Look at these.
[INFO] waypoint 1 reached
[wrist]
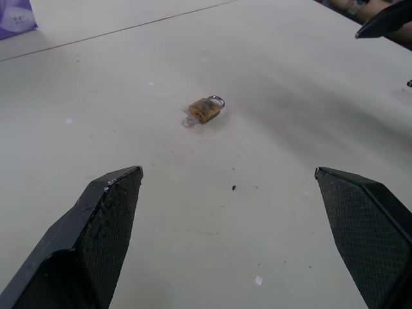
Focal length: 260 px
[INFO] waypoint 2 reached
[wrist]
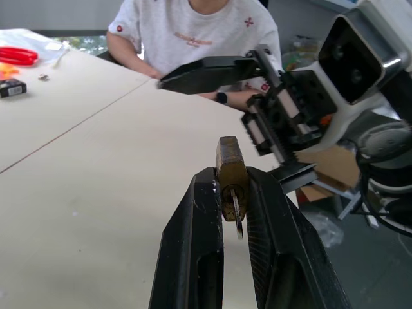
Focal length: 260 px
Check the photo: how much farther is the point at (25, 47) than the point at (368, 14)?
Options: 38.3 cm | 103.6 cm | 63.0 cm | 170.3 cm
38.3 cm
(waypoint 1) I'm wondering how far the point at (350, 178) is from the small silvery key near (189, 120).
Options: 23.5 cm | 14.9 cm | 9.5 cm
14.9 cm
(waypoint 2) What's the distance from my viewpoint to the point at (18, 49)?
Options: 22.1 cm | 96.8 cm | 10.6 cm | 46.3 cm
46.3 cm
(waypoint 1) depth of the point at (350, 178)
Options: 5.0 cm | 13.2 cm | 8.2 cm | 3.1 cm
8.2 cm
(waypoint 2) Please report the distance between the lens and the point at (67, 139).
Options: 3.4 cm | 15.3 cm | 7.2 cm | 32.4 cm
32.4 cm
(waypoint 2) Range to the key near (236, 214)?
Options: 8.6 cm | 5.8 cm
8.6 cm
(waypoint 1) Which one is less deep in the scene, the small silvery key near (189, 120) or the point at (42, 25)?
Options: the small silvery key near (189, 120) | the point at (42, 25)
the small silvery key near (189, 120)
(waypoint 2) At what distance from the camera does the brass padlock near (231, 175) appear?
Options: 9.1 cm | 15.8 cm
9.1 cm
